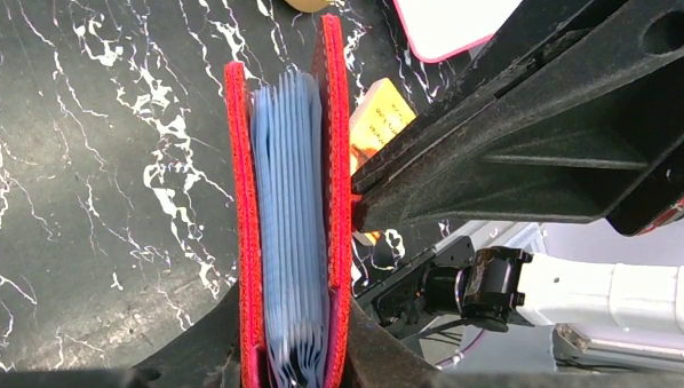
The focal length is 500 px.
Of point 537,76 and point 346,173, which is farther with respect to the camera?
point 537,76

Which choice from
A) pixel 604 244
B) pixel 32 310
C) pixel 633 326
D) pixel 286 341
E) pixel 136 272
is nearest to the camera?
pixel 286 341

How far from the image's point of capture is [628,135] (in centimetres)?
14.3

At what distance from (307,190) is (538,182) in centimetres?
9.0

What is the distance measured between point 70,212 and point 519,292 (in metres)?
0.44

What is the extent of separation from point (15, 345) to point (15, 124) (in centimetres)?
17.1

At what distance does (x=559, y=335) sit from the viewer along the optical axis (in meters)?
0.85

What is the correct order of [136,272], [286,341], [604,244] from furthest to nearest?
[604,244]
[136,272]
[286,341]

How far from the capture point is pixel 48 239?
0.37m

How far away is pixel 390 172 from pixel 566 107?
0.04 meters

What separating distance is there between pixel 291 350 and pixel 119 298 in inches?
14.42

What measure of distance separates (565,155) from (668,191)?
0.109 ft

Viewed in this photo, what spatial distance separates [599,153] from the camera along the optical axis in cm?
14.0

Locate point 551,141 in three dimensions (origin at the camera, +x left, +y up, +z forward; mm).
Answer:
(-56, 14, 138)

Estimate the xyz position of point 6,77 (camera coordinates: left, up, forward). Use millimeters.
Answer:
(263, 92, 367)

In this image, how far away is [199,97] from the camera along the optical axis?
0.47 m

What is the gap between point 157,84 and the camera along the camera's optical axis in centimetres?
44.7

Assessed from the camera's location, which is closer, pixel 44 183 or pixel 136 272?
pixel 44 183

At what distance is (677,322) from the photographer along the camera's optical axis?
17.37 inches

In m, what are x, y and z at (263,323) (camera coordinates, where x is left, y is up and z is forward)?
(0.015, -0.024, 0.090)

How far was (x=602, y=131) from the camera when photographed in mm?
144

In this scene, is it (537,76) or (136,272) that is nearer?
(537,76)

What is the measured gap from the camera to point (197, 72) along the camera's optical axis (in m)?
0.47
